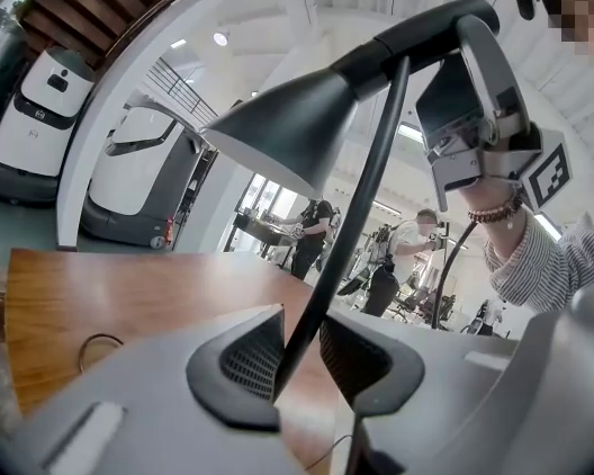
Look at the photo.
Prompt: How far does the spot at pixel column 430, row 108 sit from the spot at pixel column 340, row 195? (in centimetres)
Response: 459.3 cm

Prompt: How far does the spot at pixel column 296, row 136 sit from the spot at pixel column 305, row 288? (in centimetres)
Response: 84.2 cm

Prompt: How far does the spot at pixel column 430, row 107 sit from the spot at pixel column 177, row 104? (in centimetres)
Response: 679.6 cm

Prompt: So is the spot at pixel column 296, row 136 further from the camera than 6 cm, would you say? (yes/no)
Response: yes

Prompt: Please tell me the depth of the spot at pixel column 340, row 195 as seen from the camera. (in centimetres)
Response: 448.7 cm

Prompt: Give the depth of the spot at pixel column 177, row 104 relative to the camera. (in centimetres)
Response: 382.8 cm

